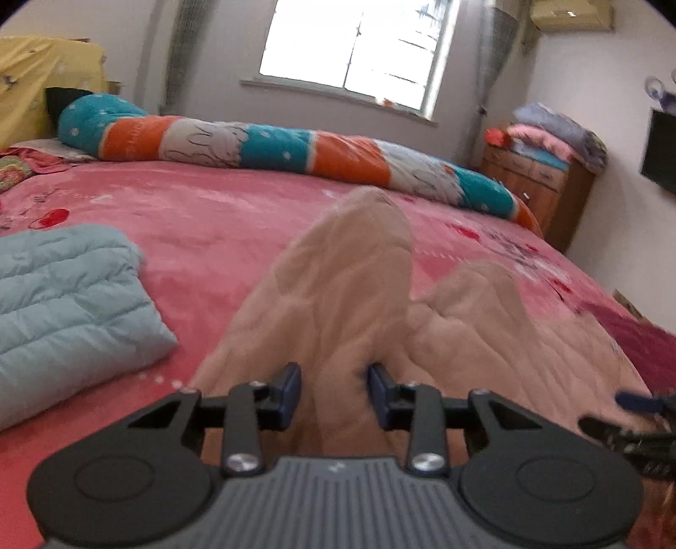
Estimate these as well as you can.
Query: Could you estimate how far the spot at (551, 205) is from the camera?
Result: 55.5 inches
Query: Could you estimate how far the spot at (260, 169) is from the camera?
Result: 32.9 inches
Query: Could you estimate how far the spot at (167, 241) is from the camera?
Result: 14.8 inches
Query: Could you estimate how far the spot at (128, 288) is from the camera?
Result: 8.9 inches
Query: Could you estimate how far the spot at (415, 61) is from the camera?
Result: 74.0 inches
Query: Could you estimate how far the spot at (397, 312) is from the camera?
Result: 5.7 inches
Query: Can you tell how far the spot at (213, 224) is from the camera?
Result: 17.2 inches
Query: Please estimate how far the spot at (551, 205) lies from the spot at (415, 61).
Result: 59.3 inches
